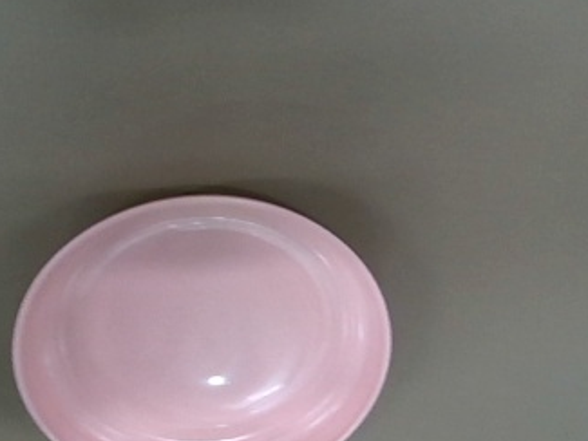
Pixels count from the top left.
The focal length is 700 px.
**Question:** Camera distance of the surface at (357, 376)?
Options: 391 millimeters | 606 millimeters | 252 millimeters
**Answer:** 391 millimeters

**Question:** Report the depth value at the surface at (444, 402).
Options: 680 millimeters | 436 millimeters
**Answer:** 436 millimeters

**Question:** How far does the surface at (552, 353) lie from the point of view of this shot?
Options: 295 millimeters | 430 millimeters
**Answer:** 430 millimeters

**Question:** Find the depth of the surface at (523, 208).
Options: 381 millimeters | 224 millimeters
**Answer:** 381 millimeters

**Question:** What is the depth value of the surface at (431, 329)?
Options: 409 millimeters | 220 millimeters
**Answer:** 409 millimeters

